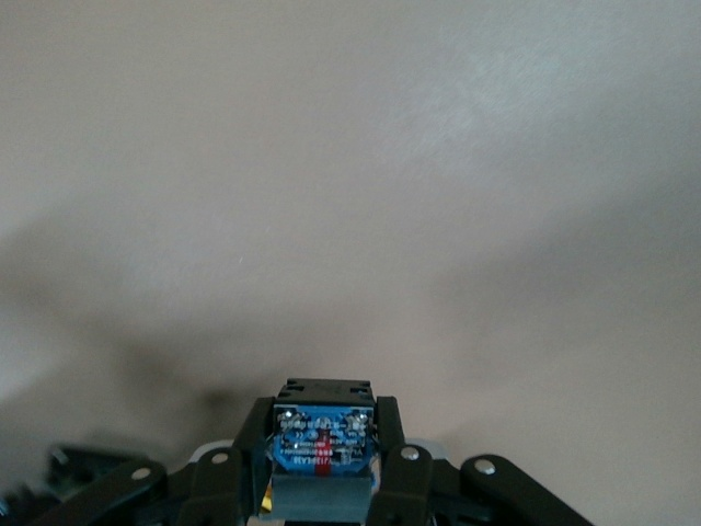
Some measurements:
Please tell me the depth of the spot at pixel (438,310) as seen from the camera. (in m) Approx. 0.301 m.
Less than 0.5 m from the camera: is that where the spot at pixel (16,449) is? Yes.
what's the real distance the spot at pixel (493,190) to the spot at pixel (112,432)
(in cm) Approx. 33.1 cm.
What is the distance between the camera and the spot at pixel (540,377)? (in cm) Approx. 30.4 cm.
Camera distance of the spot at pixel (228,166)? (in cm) Approx. 29.3 cm.
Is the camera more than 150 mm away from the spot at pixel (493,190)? Yes.
